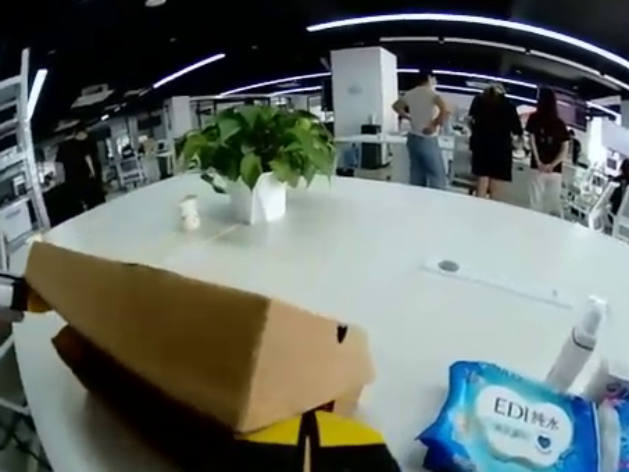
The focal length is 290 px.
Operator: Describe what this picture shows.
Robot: A gripper with yellow tips is at a brown cardboard box on a white table that also holds a leafy potted plant, a blue pack of wipes and a bottle, with people standing in an office behind.
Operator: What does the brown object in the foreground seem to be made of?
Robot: It seems to be made of cardboard.
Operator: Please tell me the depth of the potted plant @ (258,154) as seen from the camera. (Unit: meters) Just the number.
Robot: 0.6
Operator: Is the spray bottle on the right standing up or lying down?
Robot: Standing upright
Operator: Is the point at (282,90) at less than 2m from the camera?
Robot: no
